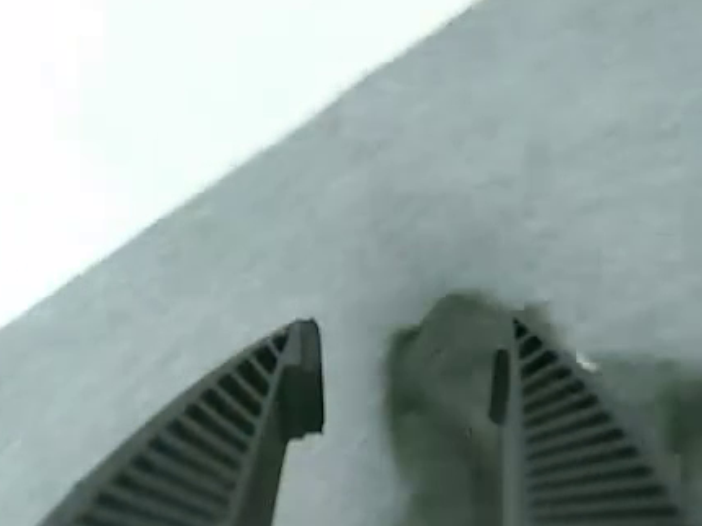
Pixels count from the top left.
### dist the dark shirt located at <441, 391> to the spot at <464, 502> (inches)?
2 inches

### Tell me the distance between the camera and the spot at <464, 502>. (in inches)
12 inches

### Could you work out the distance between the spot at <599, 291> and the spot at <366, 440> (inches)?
6 inches

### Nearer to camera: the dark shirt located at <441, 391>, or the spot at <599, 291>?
the dark shirt located at <441, 391>

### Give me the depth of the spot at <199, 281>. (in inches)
17 inches

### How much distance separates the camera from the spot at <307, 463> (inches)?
15 inches

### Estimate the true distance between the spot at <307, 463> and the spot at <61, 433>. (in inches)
5 inches

